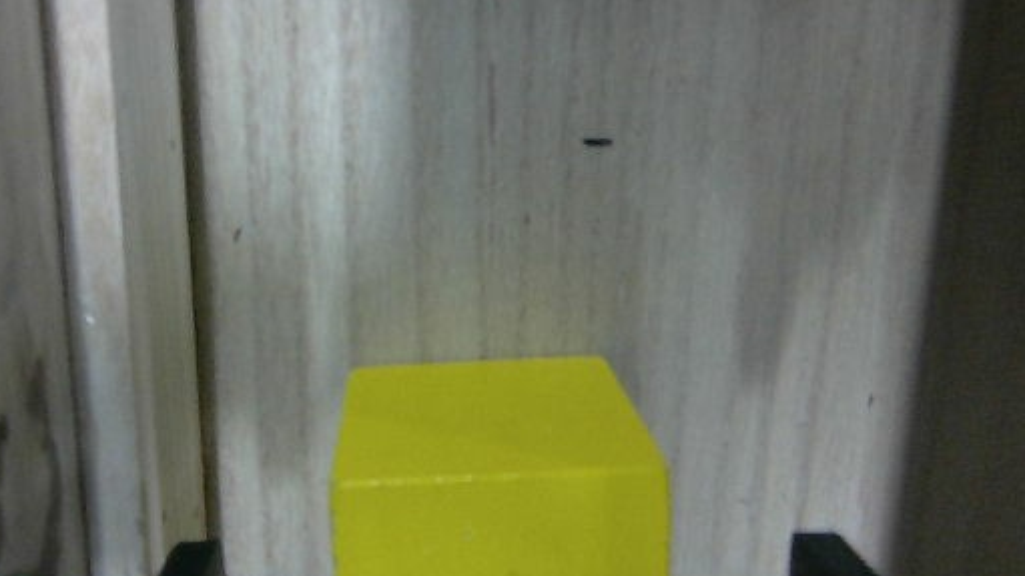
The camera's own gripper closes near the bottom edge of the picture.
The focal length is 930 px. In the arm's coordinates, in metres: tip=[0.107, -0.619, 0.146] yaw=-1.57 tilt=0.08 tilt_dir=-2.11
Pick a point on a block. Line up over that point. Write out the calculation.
Block: at (502, 532)
Where the gripper would land: (500, 558)
Gap right in the image ≈ -0.003 m
Gap up in the image ≈ 0.017 m
Image right, in the arm's axes = (cos(yaw), sin(yaw)) = (cos(-1.57), sin(-1.57)) = (0.001, -1.000)
Image up, in the arm's axes = (-sin(yaw), cos(yaw)) = (1.000, 0.001)
Move = gap right × image right + gap up × image up = -0.003 × (0.001, -1.000) + 0.017 × (1.000, 0.001) = (0.017, 0.003) m
Target = tip + move = (0.107, -0.619) + (0.017, 0.003) = (0.124, -0.616) m
Length of the move = √(0.017² + 0.003²) = 0.017 m
Lined up before the move (within 0.02 m)? 0.017 < 0.02, so yes
